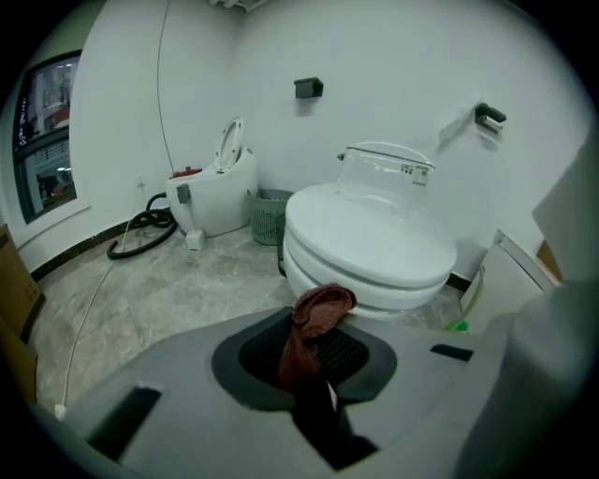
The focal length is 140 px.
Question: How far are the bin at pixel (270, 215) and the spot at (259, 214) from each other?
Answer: 0.066 meters

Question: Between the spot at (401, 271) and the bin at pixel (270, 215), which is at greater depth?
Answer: the bin at pixel (270, 215)

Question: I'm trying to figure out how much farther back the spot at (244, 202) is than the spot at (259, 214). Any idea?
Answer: 0.127 meters

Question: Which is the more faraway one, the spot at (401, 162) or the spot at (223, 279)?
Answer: the spot at (223, 279)

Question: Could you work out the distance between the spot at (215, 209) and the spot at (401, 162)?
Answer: 1.004 meters

